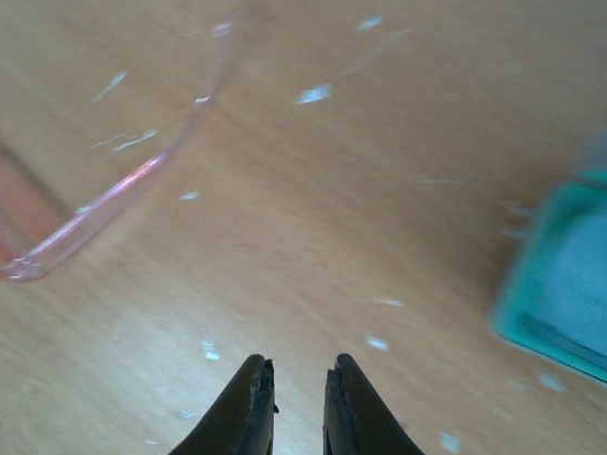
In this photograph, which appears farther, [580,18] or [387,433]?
[580,18]

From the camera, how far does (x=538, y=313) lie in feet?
0.56

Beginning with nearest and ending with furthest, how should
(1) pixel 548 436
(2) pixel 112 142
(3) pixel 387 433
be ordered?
(3) pixel 387 433, (1) pixel 548 436, (2) pixel 112 142

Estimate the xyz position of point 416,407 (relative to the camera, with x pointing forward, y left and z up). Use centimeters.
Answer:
(17.7, -4.6, -7.4)

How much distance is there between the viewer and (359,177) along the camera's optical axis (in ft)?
0.60

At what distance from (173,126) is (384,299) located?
0.397 feet

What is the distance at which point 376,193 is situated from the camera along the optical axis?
0.18 metres

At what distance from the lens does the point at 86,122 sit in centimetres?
20.1

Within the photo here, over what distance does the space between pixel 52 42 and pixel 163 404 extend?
0.18 m

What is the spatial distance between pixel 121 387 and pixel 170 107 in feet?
0.43

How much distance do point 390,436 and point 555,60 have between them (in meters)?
0.17

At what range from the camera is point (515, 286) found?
0.563 feet

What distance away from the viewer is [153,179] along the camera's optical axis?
0.20 metres

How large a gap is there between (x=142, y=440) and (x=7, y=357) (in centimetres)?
7.9

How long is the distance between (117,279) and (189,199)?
5.1 centimetres

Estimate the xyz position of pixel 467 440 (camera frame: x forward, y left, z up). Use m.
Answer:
(0.174, -0.066, -0.086)

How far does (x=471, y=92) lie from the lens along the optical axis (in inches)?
6.99

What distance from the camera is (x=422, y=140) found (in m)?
0.18

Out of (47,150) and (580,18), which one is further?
(47,150)

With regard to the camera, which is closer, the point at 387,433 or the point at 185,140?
the point at 387,433

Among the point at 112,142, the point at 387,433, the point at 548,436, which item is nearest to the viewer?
the point at 387,433

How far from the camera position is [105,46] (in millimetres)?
201

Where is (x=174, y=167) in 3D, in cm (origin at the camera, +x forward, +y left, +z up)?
(19.4, 5.9, 2.7)
